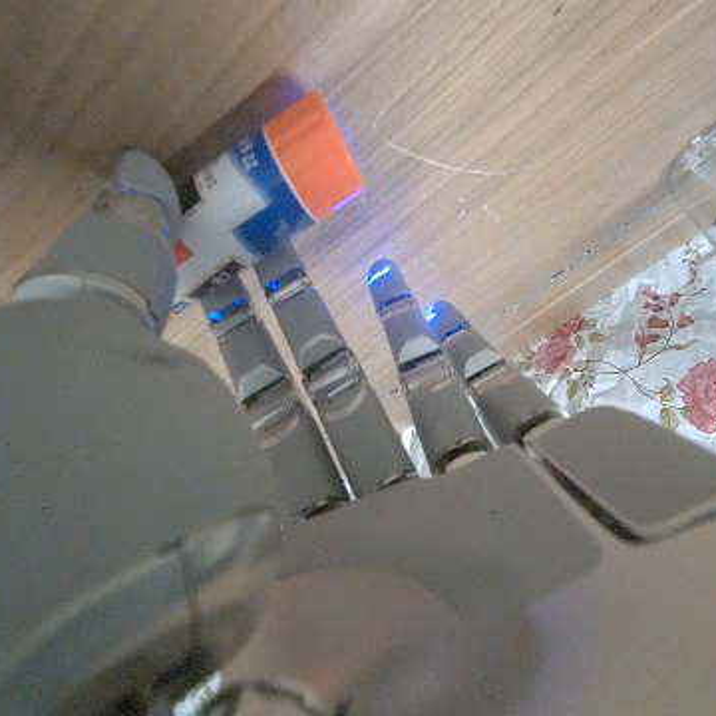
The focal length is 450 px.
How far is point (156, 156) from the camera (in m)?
0.12
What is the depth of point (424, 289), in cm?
29.2
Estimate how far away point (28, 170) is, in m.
0.11
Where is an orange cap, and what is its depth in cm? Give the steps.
Position in the image: (305, 138)
Opposite edges: (285, 172), (343, 140)
Span in pixels = √((343 - 285)² + (172 - 140)²) = 66 px
True span ≈ 1.7 cm
Distance from the camera = focal length · true span / span in pixels = 450 · 1.7 / 66 = 11.6 cm
